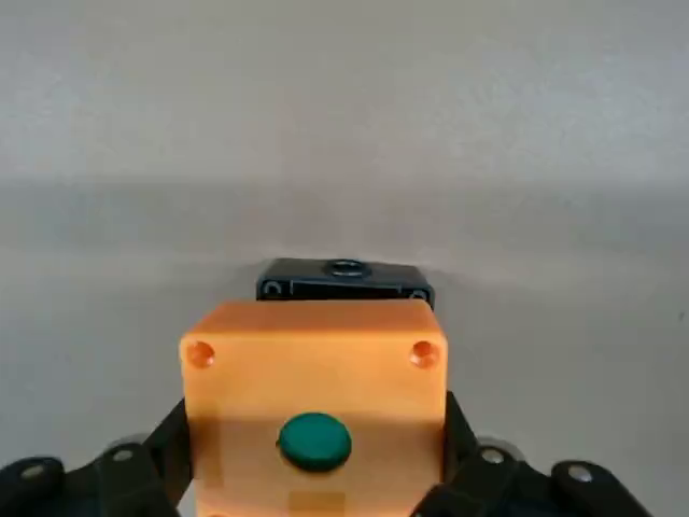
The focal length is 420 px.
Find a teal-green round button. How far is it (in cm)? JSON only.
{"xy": [314, 441], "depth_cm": 12.2}
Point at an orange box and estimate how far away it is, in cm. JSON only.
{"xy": [364, 363], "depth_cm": 11.7}
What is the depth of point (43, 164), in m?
0.18
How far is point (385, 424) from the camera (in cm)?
12.1
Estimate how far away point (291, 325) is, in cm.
12.1
